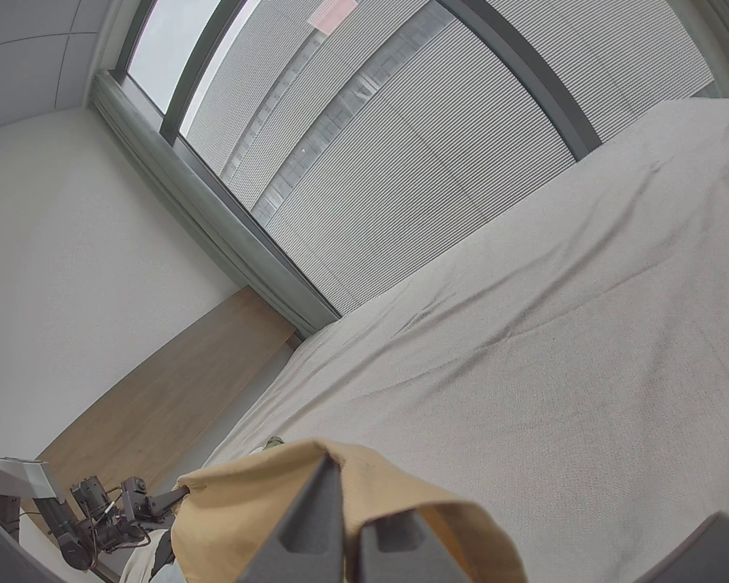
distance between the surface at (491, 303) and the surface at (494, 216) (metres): 0.731
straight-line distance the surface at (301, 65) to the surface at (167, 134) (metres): 0.986
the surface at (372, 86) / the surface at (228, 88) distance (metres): 0.808
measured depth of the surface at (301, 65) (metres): 0.997
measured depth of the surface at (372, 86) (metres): 0.963
